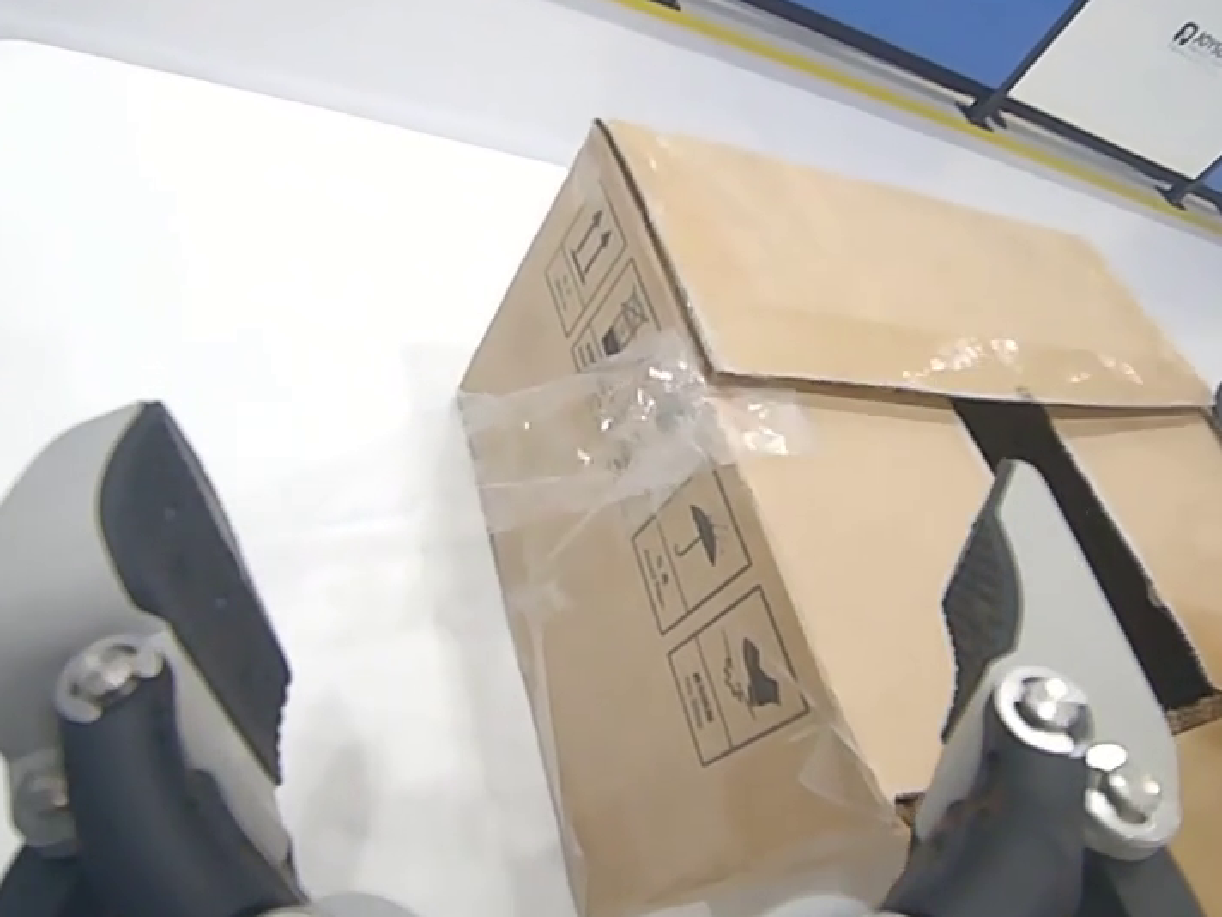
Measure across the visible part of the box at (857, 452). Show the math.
Real span ≈ 32.2 cm
Edge pixels: (494, 555), (1183, 360)
Span in the image = √((1183 − 494)² + (555 − 360)²) = 716 px
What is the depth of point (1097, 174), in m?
3.29
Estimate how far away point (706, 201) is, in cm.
27.9
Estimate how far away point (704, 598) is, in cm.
22.6
